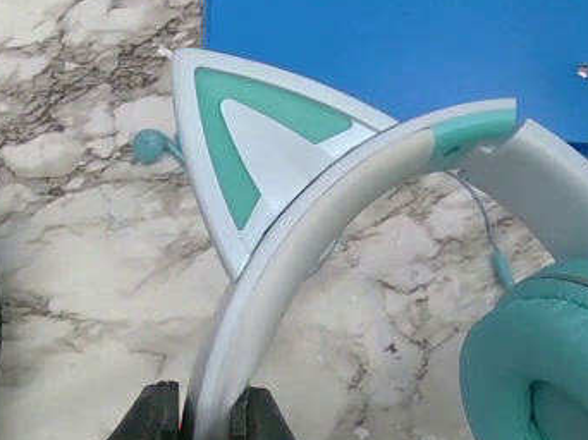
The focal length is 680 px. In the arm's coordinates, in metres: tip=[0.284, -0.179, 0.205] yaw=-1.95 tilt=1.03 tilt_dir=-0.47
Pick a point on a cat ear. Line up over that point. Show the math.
Cat ear: at (262, 129)
Spot straight below the gripper: (212, 403)
Gap right in the picture: about 0.009 m
Gap up in the picture: about 0.058 m
Picture right, in the arm's axes = (cos(yaw), sin(yaw)) = (cos(-1.95), sin(-1.95)) = (-0.370, -0.929)
Picture up, in the arm's axes = (-sin(yaw), cos(yaw)) = (0.929, -0.370)
Move = gap right * picture right + gap up * picture up = 0.009 * (-0.370, -0.929) + 0.058 * (0.929, -0.370) = (0.051, -0.030) m
Target = tip + move = (0.284, -0.179) + (0.051, -0.030) = (0.335, -0.209) m
Distance to move = sqrt(0.051^2 + (-0.030)^2) = 0.059 m
Already lined up (within 0.02 m)? 0.059 >= 0.02, so no
